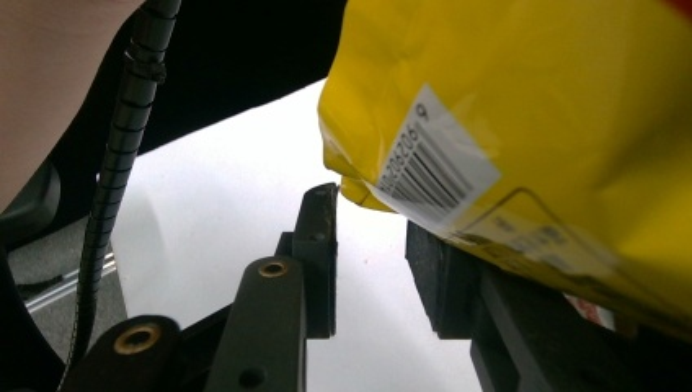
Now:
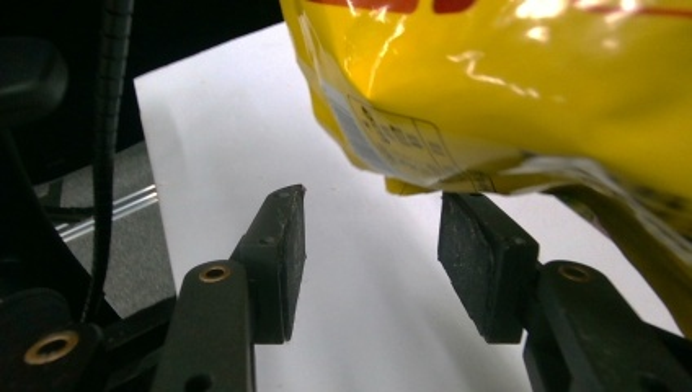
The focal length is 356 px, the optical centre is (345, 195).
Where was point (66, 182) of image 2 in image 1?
[12, 257]
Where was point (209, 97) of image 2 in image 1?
[174, 187]
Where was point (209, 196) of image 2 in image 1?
[178, 283]
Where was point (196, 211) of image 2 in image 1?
[167, 298]
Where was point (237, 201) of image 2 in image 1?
[203, 286]
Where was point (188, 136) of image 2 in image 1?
[156, 226]
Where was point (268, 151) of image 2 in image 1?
[229, 237]
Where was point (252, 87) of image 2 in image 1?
[213, 177]
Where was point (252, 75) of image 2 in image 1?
[212, 166]
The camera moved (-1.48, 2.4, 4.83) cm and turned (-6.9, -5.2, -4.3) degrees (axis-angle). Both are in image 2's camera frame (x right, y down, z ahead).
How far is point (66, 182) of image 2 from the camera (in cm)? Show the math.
In image 1: (12, 257)
Lens distortion: small
Without the rotation = (12, 257) rotated by (6.9, 5.2, 4.3) degrees = (69, 189)
Parallax in y = 189 − 182 = 7 px, too small to triangulate
Depth by eye ≈ 121.8 cm
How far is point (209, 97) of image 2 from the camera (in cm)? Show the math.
In image 1: (174, 187)
Lens distortion: small
Without the rotation = (174, 187) rotated by (6.9, 5.2, 4.3) degrees = (213, 134)
Parallax in y = 134 − 97 = 37 px
Pixels from centre = 134 − 195 = -61 px
Depth = (focal length × move down − pixels from centre × move ahead) / parallax = (356 × 2.4 − (-61) × 4.83) / 37 = (854.4 − (-294.63)) / 37 = 1149.03 / 37 = 31.1 cm
